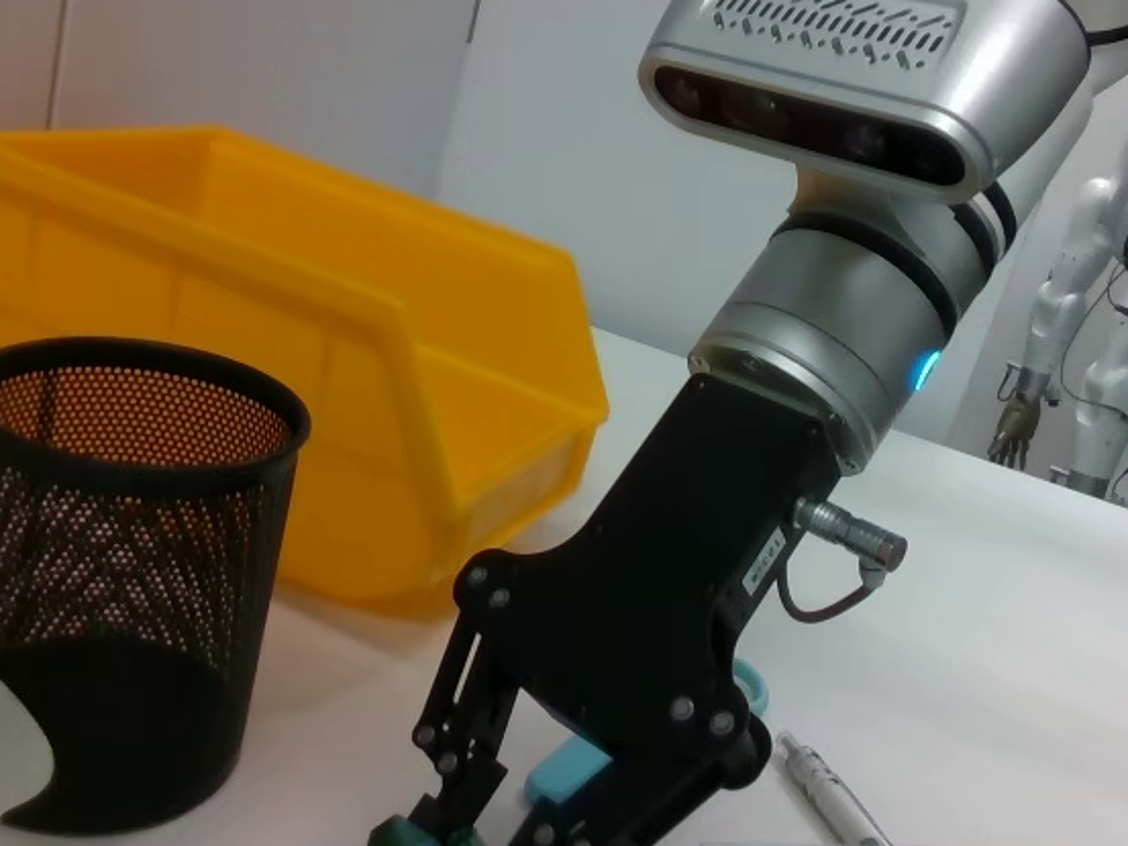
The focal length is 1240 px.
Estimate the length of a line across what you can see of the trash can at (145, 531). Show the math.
Real size ~ 13.0 cm
Endpoints: (145, 343), (145, 824)
Apparent size = 824 - 343 = 481 px
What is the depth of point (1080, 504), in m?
0.785
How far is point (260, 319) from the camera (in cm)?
41.8
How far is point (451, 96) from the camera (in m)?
0.872
